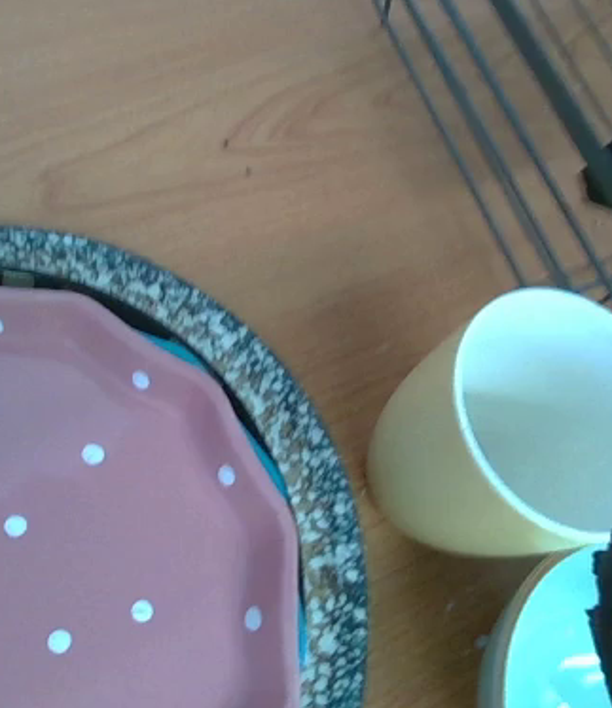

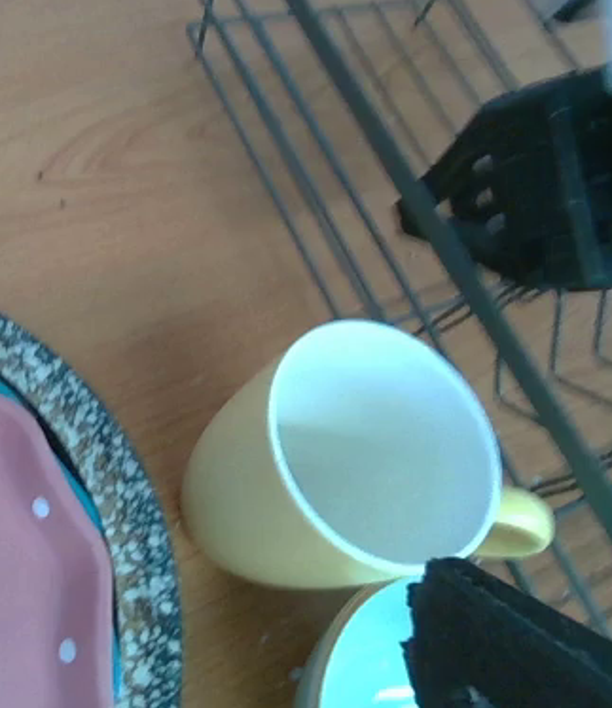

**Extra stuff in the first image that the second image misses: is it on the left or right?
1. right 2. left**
2.

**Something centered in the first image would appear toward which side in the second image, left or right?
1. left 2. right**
1.

